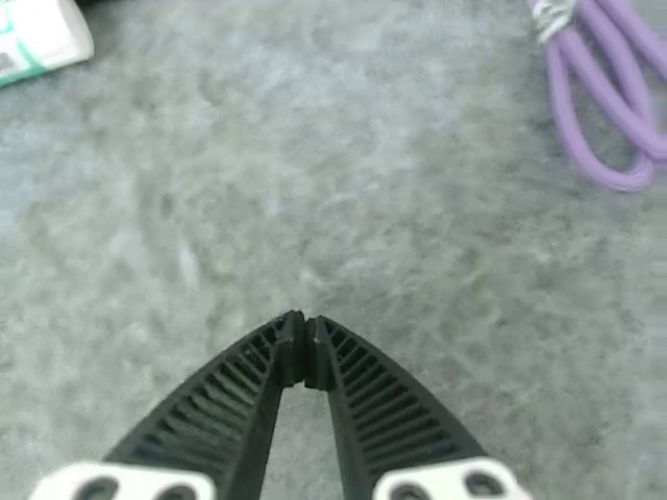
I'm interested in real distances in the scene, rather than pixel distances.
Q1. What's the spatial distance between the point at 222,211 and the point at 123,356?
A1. 50 mm

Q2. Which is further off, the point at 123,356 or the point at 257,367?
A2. the point at 123,356

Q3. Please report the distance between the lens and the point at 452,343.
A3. 136 mm

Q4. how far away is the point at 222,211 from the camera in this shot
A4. 140 mm

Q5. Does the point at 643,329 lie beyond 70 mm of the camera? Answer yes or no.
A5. yes

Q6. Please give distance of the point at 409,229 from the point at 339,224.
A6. 21 mm

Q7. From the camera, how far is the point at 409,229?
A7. 140 mm

